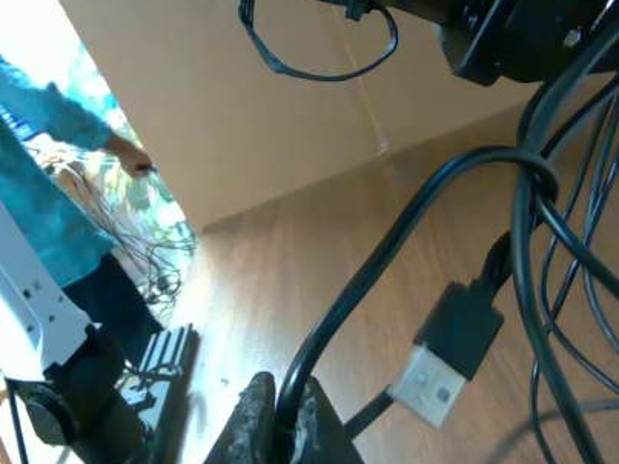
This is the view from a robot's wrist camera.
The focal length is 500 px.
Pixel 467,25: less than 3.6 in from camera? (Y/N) N
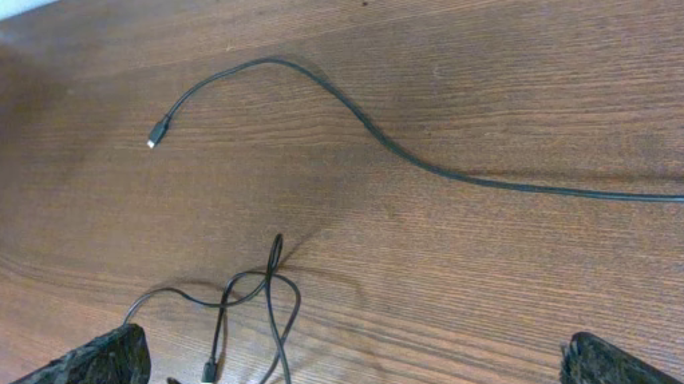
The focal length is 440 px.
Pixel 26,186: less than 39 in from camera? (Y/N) Y
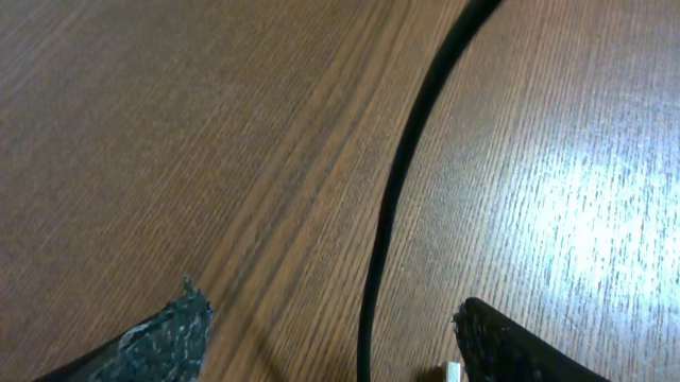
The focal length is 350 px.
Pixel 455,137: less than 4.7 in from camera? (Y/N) N
